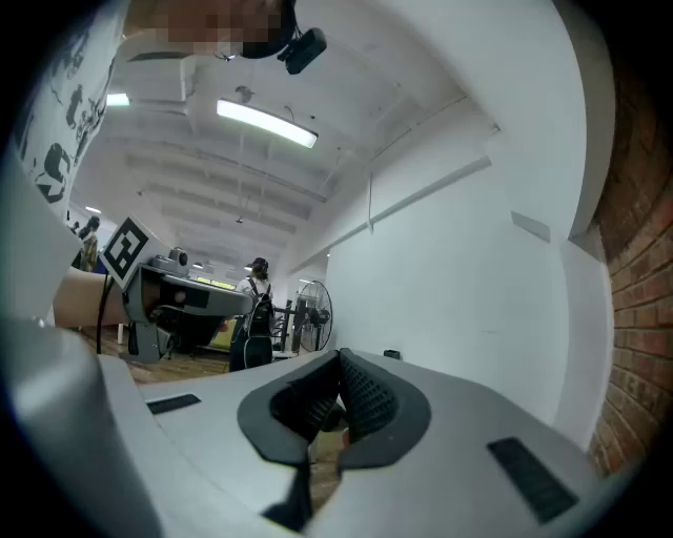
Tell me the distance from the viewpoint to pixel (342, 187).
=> Around 9.5 feet
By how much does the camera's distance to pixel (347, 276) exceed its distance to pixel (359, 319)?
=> Around 1.4 feet
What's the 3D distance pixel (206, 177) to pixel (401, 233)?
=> Around 14.0 feet
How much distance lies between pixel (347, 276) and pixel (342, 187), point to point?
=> Around 6.2 feet
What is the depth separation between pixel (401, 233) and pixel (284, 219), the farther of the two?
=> Around 9.9 feet
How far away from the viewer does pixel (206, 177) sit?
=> Around 9.1 feet
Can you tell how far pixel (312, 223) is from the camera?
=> Around 12.7 feet
